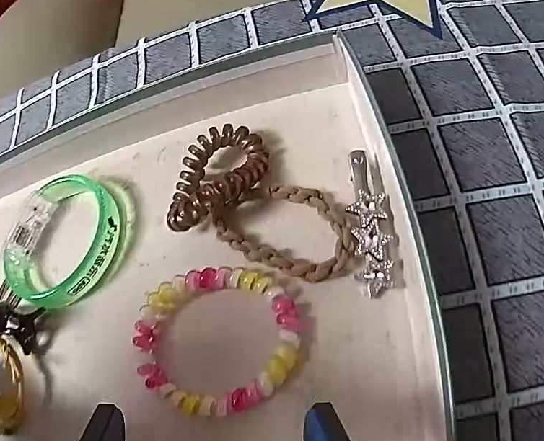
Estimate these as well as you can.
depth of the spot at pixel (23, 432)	0.18 metres
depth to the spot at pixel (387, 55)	0.23 metres
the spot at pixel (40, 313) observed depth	0.20 metres
